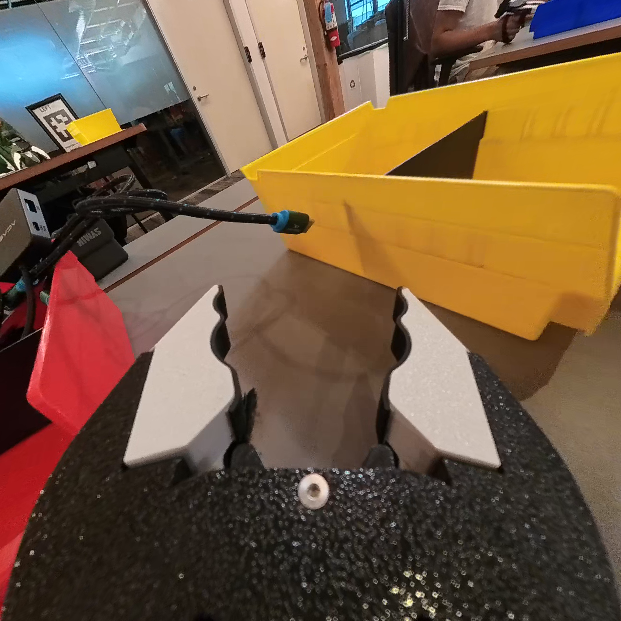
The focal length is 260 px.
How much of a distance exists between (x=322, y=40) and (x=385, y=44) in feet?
4.07

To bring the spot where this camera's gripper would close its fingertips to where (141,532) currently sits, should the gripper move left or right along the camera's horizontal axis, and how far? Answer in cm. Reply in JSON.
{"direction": "left", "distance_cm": 2.9}

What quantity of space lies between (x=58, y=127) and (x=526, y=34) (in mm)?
2788

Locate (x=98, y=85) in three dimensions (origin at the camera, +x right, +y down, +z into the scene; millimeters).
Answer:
(-2178, -2308, 2677)

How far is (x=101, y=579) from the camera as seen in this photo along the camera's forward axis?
4.0cm

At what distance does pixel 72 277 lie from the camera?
229 mm

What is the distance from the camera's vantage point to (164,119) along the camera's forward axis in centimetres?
316.9

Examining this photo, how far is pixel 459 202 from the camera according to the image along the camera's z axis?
135 mm

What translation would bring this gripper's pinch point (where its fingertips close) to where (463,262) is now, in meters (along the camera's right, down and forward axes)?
(0.093, -0.014, 0.006)

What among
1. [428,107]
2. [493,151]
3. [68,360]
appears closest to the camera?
[68,360]

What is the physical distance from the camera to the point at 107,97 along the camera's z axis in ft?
9.01

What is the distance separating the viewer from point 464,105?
10.91 inches

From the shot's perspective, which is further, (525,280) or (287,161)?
(287,161)

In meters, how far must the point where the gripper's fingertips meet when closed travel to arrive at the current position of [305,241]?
0.15

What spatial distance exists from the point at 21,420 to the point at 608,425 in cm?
38.8

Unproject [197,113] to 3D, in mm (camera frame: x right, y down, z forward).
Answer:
(-1430, -2497, 3306)

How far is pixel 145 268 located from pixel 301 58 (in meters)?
5.18

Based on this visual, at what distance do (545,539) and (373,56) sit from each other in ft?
15.28

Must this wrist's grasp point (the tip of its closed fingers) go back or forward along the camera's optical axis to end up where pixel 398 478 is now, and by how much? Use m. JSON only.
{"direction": "back", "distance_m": 0.101}

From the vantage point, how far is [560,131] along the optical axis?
0.23m

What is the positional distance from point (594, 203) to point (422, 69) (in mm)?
2113

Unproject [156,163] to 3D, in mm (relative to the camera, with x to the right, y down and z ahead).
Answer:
(-1941, -1851, 3274)

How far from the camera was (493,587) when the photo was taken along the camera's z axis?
0.04 meters

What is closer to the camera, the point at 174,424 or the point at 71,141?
the point at 174,424

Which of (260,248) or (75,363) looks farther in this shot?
(260,248)

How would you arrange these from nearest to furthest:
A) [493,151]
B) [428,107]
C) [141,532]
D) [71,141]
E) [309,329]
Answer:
[141,532] < [309,329] < [493,151] < [428,107] < [71,141]

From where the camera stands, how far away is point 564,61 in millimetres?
1049
